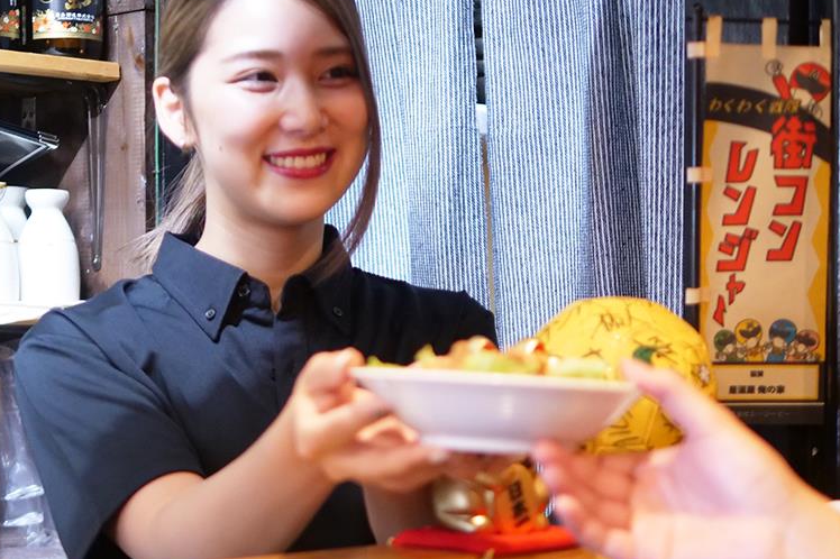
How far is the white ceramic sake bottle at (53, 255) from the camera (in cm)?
259.0
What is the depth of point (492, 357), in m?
1.032
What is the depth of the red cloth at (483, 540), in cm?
125.7
